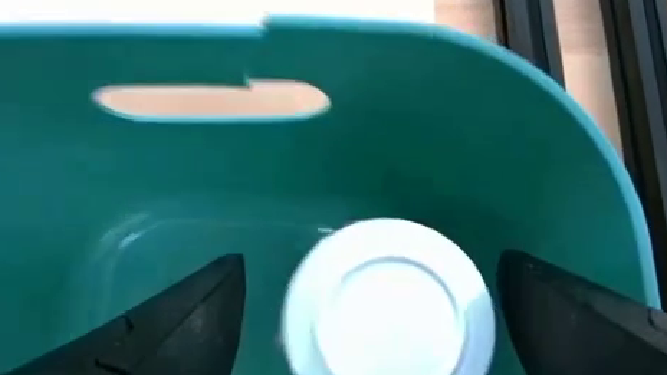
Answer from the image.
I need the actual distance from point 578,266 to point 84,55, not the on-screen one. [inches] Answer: 4.9
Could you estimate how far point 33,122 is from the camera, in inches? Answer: 5.1
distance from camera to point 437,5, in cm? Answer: 23.2
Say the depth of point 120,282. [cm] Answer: 20.1
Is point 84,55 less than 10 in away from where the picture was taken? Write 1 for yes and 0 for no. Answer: 1
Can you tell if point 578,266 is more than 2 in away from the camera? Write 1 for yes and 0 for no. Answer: 1
